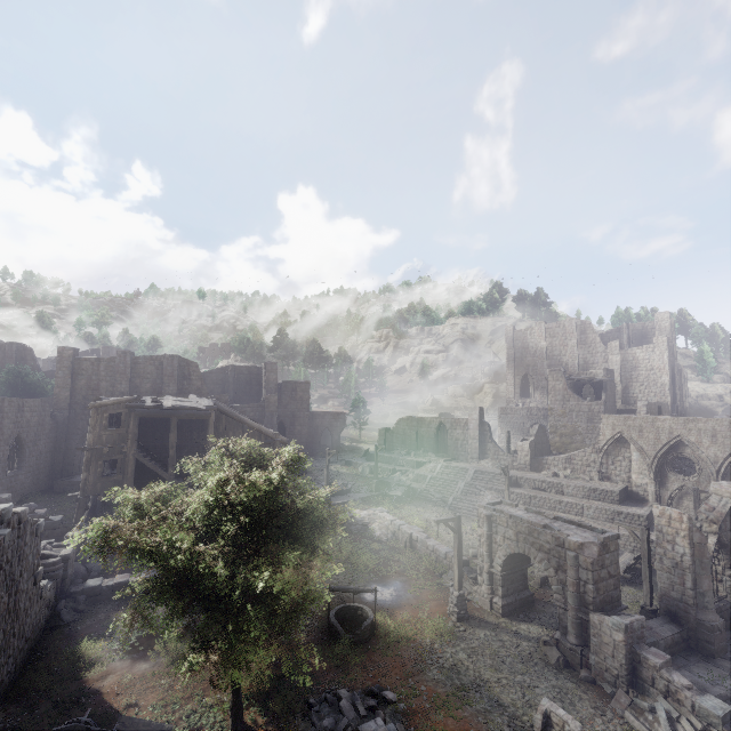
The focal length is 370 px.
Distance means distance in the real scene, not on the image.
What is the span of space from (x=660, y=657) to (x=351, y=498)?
2385 cm

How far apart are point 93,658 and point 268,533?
9859 mm

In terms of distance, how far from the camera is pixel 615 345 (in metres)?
49.3

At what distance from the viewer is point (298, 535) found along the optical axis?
11.8 meters

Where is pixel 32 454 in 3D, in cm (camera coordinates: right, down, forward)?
(-2815, 749, 3091)

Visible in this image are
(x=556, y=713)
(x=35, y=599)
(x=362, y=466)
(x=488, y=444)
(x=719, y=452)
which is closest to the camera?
(x=556, y=713)

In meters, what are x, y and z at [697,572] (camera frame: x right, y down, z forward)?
(13.89, 8.68, 15.30)

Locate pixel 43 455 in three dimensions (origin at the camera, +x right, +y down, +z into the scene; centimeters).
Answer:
(-2851, 795, 3241)

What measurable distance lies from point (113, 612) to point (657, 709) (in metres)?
21.5

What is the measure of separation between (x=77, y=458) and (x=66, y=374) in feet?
26.6

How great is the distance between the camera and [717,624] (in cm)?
1484

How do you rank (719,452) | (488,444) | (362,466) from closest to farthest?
1. (719,452)
2. (488,444)
3. (362,466)

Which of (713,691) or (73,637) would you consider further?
(73,637)

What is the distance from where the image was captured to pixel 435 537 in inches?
1070

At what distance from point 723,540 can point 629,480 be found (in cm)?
1531

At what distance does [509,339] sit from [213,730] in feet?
191

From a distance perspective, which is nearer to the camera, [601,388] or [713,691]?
[713,691]

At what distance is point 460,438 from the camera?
140 feet

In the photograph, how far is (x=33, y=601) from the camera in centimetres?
1366

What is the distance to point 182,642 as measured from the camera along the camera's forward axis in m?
15.0

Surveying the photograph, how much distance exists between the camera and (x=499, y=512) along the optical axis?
1892 centimetres

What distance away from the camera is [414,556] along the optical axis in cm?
2397
